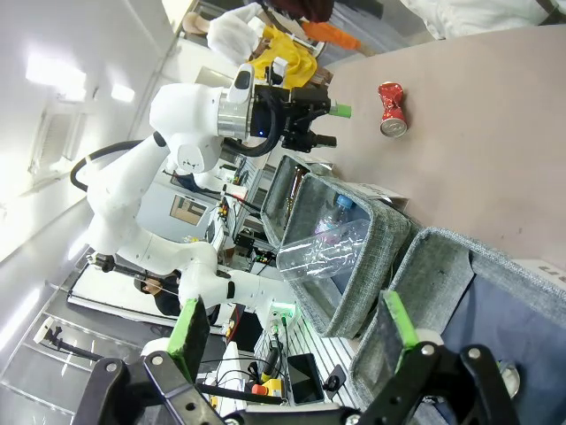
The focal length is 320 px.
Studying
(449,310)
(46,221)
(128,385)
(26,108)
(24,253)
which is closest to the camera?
(128,385)

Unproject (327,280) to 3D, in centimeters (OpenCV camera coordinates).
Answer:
(9.0, 12.7, 65.0)

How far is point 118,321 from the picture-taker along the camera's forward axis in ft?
11.78

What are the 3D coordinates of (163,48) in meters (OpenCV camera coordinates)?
(-2.118, -2.981, 4.802)

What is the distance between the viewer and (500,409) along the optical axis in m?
0.06

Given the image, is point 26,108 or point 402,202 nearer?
point 402,202

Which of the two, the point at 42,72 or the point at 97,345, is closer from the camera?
the point at 42,72

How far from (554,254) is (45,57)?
3.31 meters

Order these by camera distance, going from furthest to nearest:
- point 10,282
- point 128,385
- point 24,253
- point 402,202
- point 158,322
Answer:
point 158,322 > point 24,253 > point 10,282 > point 402,202 > point 128,385

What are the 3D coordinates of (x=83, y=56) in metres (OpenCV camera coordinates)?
(-2.117, -1.713, 2.613)

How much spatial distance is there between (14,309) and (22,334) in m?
0.38

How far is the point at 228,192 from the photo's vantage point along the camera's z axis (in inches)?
98.27

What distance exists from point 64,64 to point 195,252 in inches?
109.84

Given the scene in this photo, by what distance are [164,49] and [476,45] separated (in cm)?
578.7

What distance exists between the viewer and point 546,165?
27.7 centimetres

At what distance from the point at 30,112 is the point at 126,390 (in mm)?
3115

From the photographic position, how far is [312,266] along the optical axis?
0.69 m

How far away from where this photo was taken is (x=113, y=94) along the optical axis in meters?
3.68

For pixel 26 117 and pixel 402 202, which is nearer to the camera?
pixel 402 202

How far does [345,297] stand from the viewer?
443 millimetres

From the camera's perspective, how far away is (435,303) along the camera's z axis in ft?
1.20

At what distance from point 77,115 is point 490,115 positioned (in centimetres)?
379.9

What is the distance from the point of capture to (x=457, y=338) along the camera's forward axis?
0.32 metres
